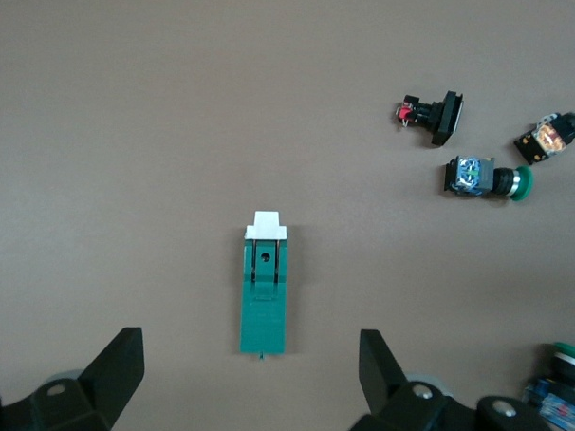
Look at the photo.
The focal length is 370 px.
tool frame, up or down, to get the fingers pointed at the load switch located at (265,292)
down
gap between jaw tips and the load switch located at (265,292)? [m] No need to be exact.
roughly 0.19 meters
